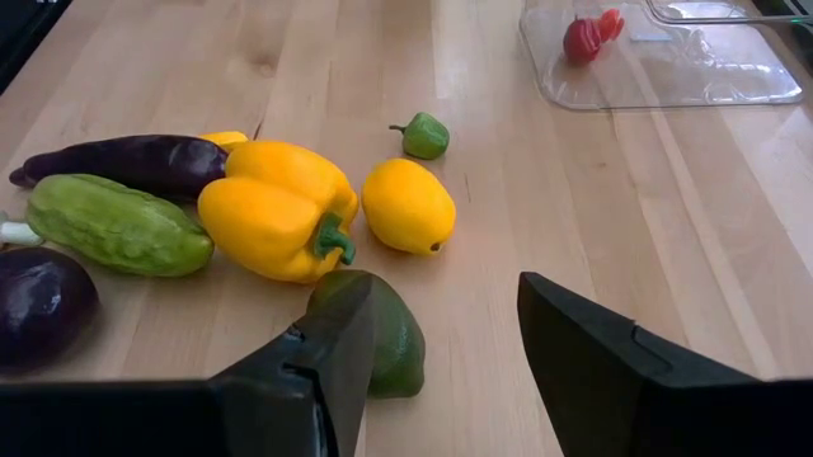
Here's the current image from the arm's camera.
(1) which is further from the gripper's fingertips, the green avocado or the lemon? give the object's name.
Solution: the lemon
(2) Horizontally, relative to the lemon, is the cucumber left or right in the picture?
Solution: left
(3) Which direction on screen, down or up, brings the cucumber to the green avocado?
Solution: down
